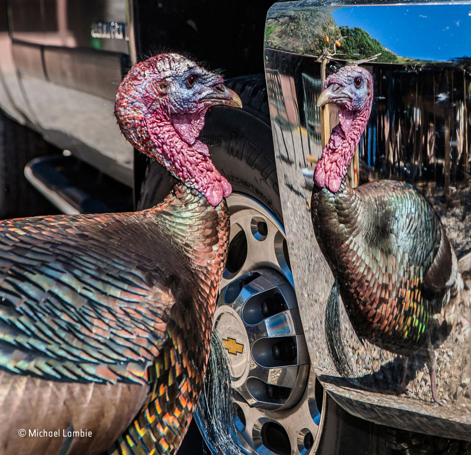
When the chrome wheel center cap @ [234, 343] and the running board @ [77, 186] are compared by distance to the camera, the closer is the chrome wheel center cap.
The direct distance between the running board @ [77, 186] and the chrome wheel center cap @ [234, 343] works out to 33 in.
